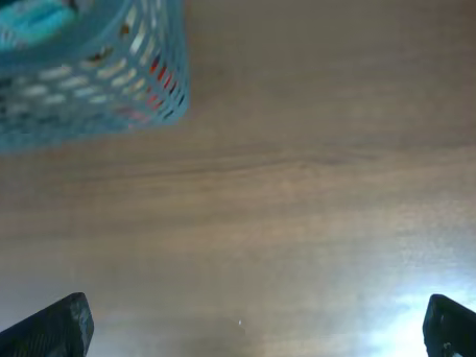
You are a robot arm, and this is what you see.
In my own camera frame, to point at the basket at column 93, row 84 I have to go up.
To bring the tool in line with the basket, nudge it left.
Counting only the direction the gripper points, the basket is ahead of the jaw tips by 218 mm.
